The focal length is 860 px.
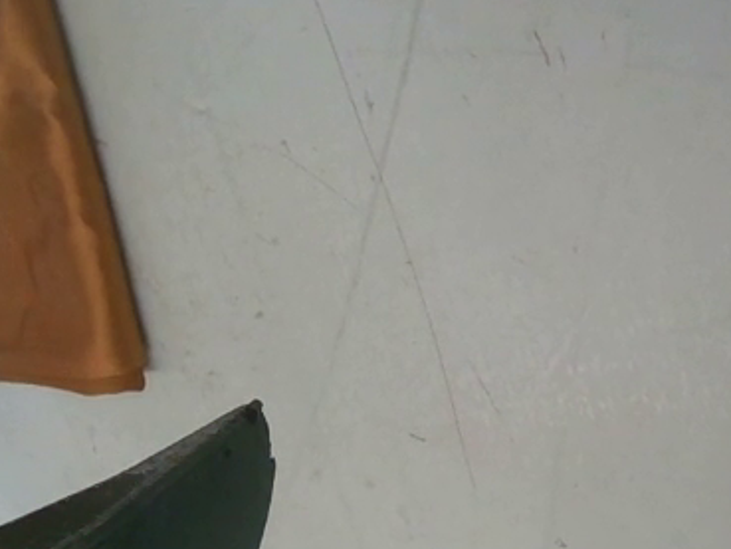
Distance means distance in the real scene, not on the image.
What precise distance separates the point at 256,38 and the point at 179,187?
7.1cm

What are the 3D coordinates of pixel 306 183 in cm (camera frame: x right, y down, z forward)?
(-1.8, -3.0, 29.8)

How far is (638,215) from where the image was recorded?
0.756 feet

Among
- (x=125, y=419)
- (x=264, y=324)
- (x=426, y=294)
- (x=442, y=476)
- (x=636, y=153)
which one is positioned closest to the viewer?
(x=636, y=153)

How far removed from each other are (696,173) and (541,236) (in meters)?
0.051

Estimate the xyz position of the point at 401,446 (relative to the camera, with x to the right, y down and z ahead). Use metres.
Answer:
(0.014, 0.063, 0.315)

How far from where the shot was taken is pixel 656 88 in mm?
217

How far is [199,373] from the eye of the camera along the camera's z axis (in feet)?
1.203

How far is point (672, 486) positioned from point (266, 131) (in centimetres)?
17.7

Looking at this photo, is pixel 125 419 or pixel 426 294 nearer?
pixel 426 294

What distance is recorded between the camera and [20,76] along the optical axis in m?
0.335

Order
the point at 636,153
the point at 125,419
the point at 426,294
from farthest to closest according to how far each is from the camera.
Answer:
the point at 125,419, the point at 426,294, the point at 636,153

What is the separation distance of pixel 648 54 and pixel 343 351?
0.504ft

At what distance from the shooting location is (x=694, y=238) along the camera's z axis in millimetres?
223

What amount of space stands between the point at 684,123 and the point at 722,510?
0.390 feet

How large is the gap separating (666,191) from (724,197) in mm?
16

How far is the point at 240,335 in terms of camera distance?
0.344m

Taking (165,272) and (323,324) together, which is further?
(165,272)

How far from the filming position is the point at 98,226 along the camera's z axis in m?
0.353

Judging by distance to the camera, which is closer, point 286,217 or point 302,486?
point 286,217

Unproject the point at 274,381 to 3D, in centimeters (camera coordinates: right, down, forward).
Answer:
(-3.4, 4.2, 34.2)

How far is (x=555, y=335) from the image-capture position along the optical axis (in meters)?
0.260

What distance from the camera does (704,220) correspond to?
22.0 centimetres
